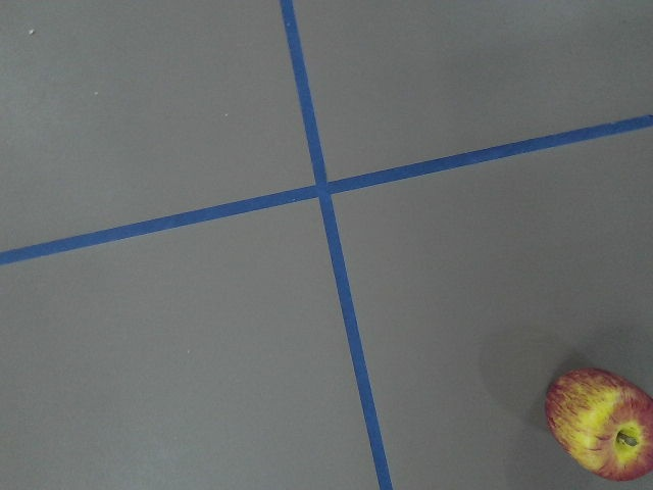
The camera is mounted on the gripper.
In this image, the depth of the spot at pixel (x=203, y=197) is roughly 37 cm.
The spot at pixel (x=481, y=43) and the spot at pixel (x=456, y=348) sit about 24 cm from each other.
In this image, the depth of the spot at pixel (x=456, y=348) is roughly 37 cm.
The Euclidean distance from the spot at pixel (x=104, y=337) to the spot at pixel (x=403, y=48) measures 32 cm.
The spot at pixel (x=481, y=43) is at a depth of 37 cm.
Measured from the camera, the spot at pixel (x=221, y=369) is 37 cm away.
